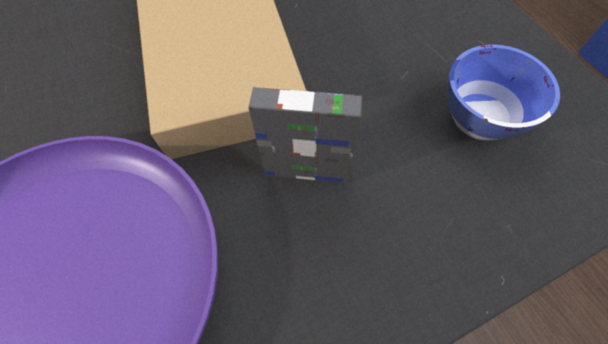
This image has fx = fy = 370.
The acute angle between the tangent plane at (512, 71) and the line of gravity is 18°.
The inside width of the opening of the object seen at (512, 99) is 0.088 m.
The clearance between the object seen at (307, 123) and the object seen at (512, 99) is 0.101 m.
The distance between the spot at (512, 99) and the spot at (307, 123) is 0.235 m.
